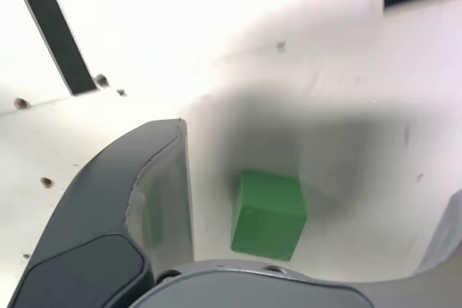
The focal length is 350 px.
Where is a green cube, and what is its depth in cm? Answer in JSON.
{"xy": [270, 216], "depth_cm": 20.5}
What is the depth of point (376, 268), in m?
0.267
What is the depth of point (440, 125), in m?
0.201
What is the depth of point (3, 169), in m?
0.274
